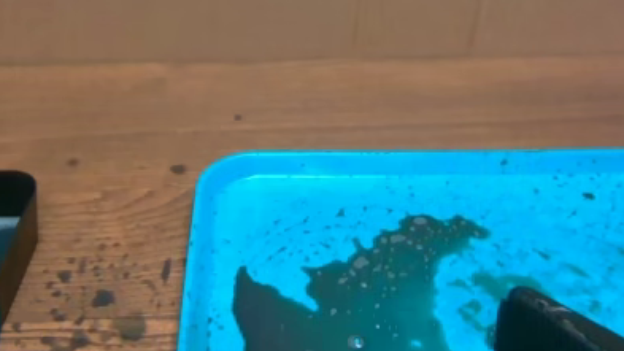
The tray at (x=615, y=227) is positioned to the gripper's right.
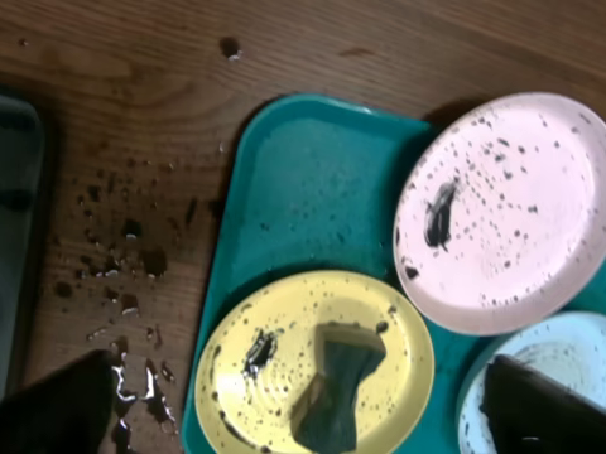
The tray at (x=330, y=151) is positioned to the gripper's right.
